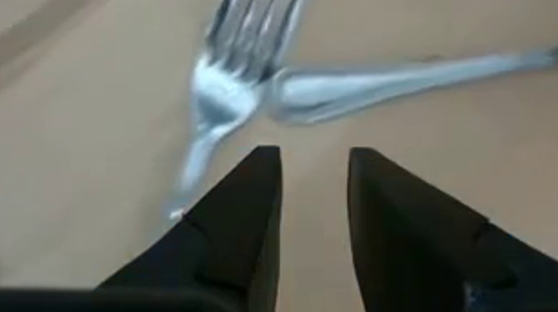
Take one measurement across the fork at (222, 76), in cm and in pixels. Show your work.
Real span: about 2.7 cm
Edge pixels: (195, 64), (262, 95)
Apparent span = sqrt((262 - 195)^2 + (95 - 64)^2) = 74 px
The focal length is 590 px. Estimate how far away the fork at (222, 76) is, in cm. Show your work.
Distance = focal length * real span / apparent span = 590 * 2.7 / 74 = 21.5 cm
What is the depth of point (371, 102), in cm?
21.7
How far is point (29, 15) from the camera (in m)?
0.22
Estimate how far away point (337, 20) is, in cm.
22.3
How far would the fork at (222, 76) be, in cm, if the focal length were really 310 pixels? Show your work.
Distance = focal length * real span / apparent span = 310 * 2.7 / 74 = 11.3 cm
